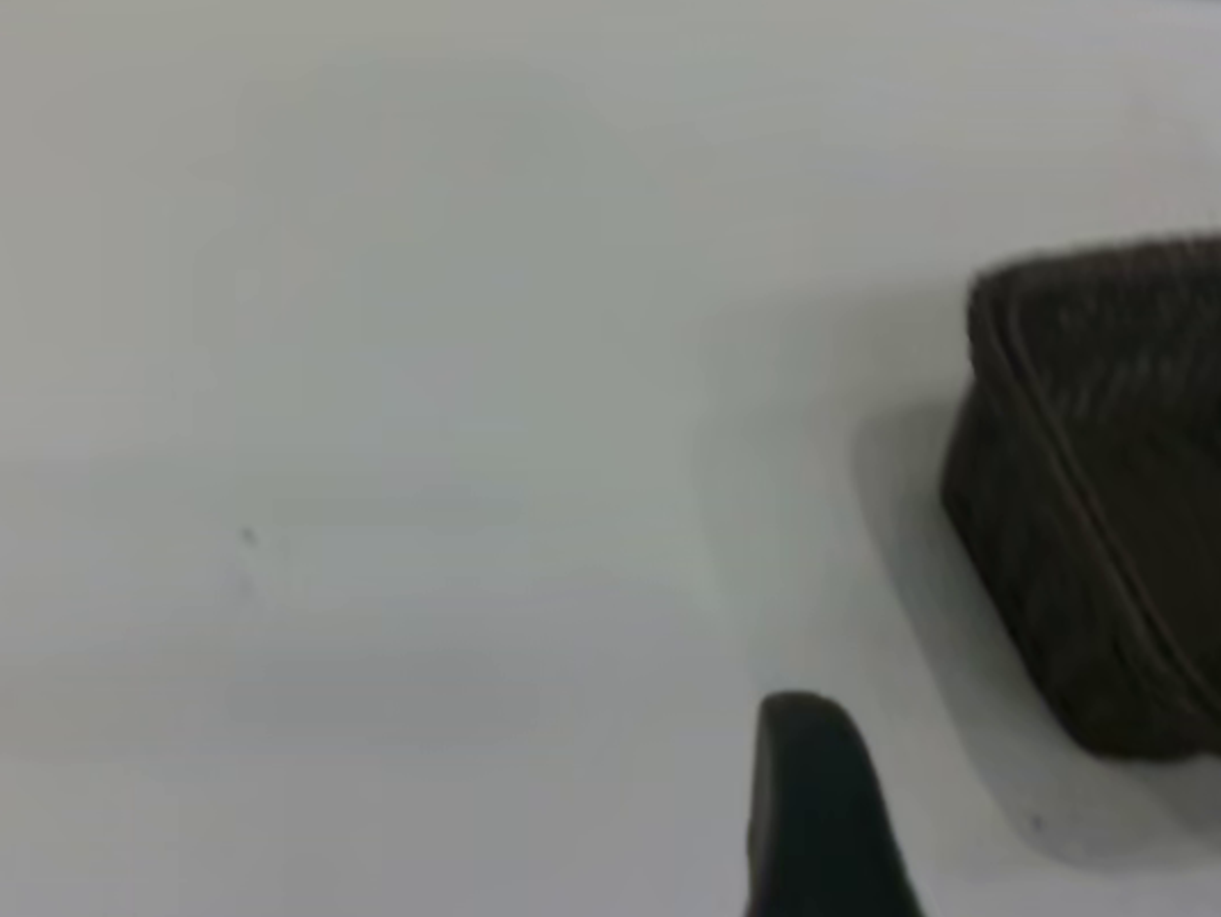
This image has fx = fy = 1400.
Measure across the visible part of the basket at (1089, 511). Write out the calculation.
Real span ≈ 17.8 cm
Opposite edges: (1100, 250), (1100, 753)
Apparent span = 753 - 250 = 503 px
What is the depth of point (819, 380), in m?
0.589
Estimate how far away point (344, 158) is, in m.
0.628
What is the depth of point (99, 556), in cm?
50.1
